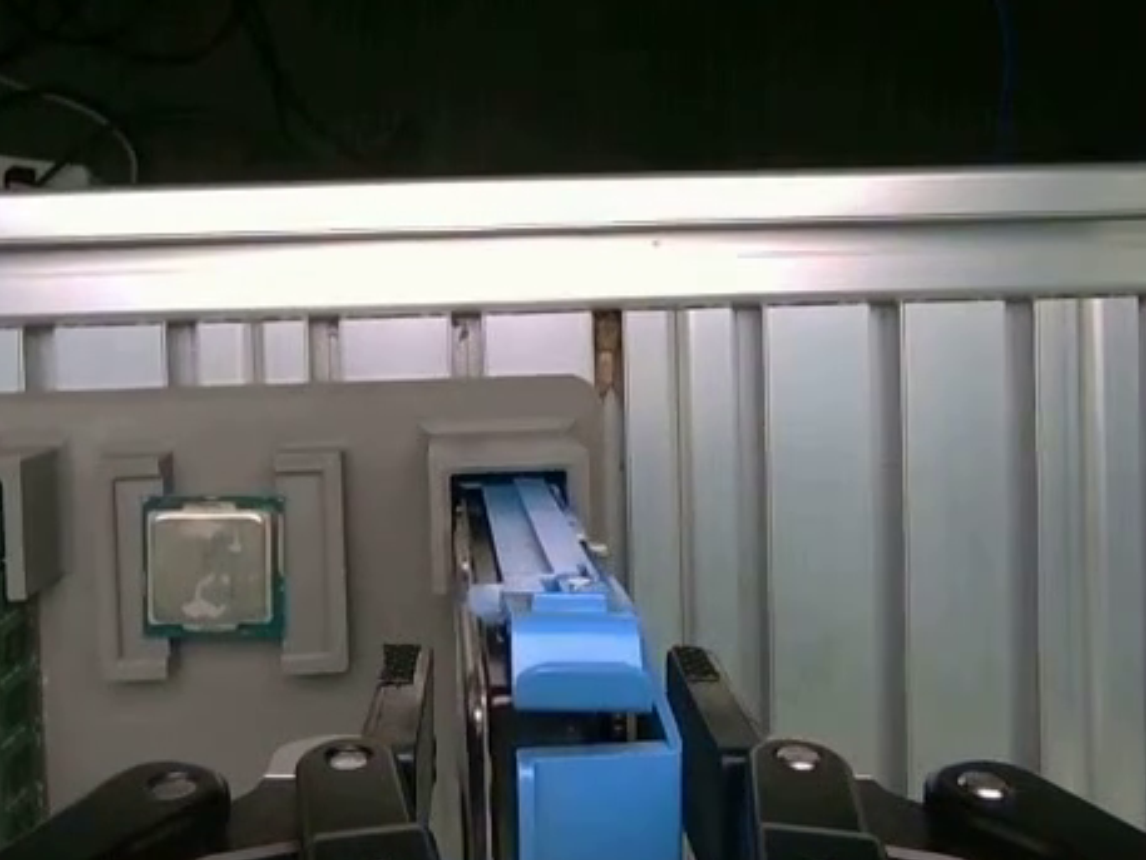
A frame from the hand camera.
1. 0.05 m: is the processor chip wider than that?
No
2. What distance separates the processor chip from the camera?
0.256 m
